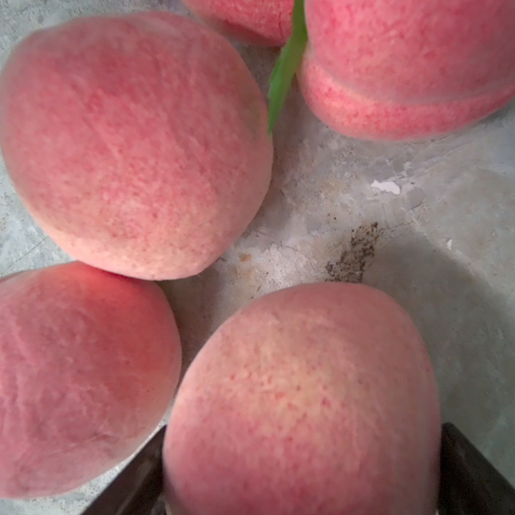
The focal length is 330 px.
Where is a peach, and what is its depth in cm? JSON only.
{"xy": [304, 435], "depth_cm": 6.6}
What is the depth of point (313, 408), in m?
0.068
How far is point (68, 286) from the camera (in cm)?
9.9
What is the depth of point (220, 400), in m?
0.072
